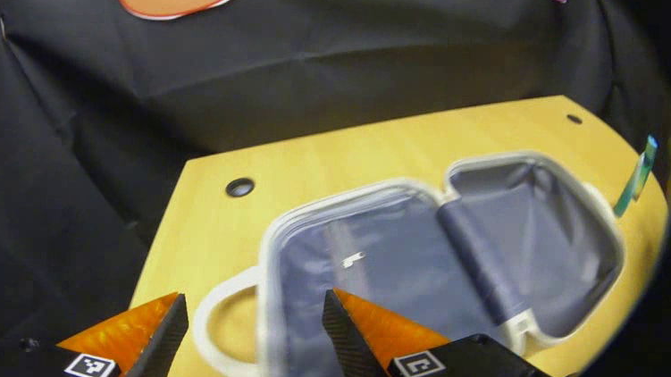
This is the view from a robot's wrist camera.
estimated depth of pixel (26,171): 27.0 cm
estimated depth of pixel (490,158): 34.6 cm
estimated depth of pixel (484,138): 52.1 cm
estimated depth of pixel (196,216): 37.0 cm
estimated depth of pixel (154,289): 25.5 cm
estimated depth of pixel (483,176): 35.7 cm
